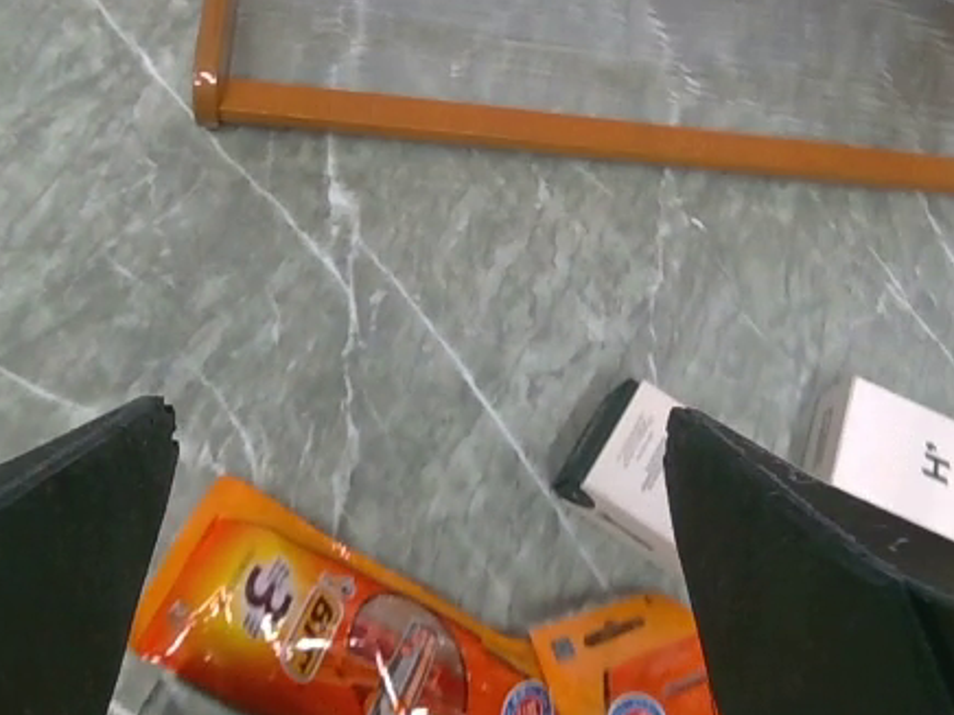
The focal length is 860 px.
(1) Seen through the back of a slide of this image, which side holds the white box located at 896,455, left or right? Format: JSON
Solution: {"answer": "left"}
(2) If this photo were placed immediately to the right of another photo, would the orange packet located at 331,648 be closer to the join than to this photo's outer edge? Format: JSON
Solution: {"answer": "yes"}
